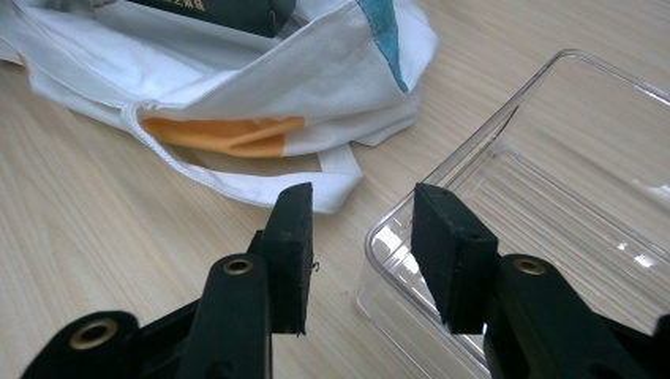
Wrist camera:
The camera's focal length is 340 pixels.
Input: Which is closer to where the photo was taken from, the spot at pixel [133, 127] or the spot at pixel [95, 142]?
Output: spot at pixel [133, 127]
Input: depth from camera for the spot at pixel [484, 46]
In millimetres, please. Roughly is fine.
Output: 294
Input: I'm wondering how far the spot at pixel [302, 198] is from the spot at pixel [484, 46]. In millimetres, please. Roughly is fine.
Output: 272
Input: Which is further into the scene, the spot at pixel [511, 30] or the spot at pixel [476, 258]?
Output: spot at pixel [511, 30]
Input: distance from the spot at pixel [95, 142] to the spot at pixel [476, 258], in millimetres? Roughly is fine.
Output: 252
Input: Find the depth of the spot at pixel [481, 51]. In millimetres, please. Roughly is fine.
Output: 290
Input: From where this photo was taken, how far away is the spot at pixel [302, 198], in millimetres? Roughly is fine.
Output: 95
